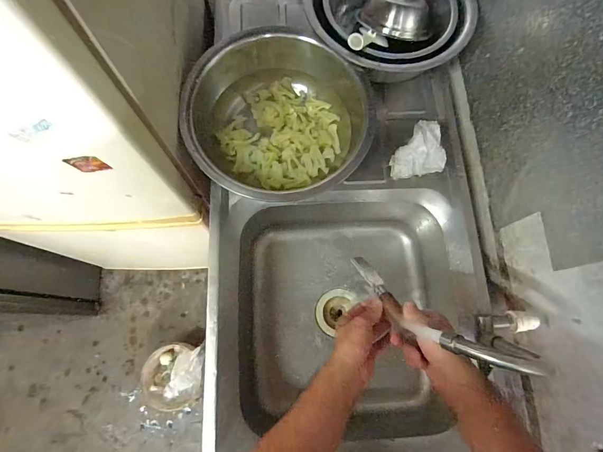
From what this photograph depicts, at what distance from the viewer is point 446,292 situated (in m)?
0.665

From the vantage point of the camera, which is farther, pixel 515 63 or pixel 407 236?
pixel 407 236

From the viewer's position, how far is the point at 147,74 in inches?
21.23

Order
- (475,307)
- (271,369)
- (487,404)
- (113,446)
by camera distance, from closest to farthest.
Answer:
(487,404) → (475,307) → (271,369) → (113,446)

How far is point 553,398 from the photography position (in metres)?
0.511

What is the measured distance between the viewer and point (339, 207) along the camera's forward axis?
81.2cm

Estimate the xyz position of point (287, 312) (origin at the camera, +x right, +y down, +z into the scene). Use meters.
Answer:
(-0.031, 0.198, 0.776)

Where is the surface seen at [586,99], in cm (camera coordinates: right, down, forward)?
(37.1, -16.5, 44.0)

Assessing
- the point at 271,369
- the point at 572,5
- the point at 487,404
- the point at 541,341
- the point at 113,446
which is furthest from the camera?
the point at 113,446

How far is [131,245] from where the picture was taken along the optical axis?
1338 mm

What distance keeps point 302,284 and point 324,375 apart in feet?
1.185

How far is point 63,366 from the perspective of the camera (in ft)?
4.353

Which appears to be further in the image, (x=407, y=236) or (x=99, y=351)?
(x=99, y=351)

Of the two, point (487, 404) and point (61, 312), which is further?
point (61, 312)

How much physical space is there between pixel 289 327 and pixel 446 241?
386 mm

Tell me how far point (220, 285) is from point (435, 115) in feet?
1.843

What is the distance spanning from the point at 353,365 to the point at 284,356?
0.329 m

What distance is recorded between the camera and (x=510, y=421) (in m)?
0.358

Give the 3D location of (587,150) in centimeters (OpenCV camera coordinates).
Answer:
(37.2, -9.9, 43.9)

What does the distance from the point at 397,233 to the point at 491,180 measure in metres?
0.227

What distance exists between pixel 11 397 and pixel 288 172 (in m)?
1.491

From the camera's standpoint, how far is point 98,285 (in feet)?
4.516

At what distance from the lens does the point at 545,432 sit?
52.5cm
